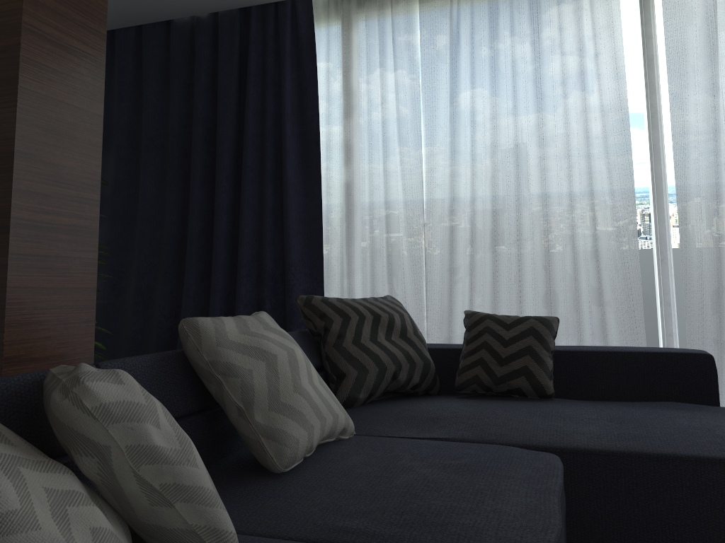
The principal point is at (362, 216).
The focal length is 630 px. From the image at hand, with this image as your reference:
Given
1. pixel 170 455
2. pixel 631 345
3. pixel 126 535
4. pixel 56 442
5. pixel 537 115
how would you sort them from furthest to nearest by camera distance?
1. pixel 537 115
2. pixel 631 345
3. pixel 56 442
4. pixel 170 455
5. pixel 126 535

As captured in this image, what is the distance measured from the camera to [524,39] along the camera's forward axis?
3528 millimetres

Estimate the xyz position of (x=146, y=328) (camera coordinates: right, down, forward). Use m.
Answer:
(-1.37, 0.72, 3.97)

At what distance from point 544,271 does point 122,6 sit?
3.01m

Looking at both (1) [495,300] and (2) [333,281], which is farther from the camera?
(2) [333,281]

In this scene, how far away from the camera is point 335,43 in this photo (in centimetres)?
388

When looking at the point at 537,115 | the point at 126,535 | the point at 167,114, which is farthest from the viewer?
the point at 167,114

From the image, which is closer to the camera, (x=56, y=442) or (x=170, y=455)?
(x=170, y=455)

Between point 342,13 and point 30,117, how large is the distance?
6.63 feet

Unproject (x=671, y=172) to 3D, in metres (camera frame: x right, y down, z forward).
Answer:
(1.65, -0.23, 3.33)

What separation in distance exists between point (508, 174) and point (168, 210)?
2.11 meters

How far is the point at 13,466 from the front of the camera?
0.78 meters

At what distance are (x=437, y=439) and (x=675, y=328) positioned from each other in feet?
5.99

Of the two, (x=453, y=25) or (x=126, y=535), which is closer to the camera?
(x=126, y=535)

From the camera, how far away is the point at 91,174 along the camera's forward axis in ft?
8.83

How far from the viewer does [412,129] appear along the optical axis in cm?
363

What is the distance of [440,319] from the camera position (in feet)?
11.4

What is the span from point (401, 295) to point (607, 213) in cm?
119

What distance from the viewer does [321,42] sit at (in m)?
3.90

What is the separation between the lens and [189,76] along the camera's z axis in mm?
4097

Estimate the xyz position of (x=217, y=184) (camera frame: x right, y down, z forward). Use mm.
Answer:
(-893, -195, 3856)

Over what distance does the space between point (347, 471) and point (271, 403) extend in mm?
249

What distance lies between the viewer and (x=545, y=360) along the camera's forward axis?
8.24 ft
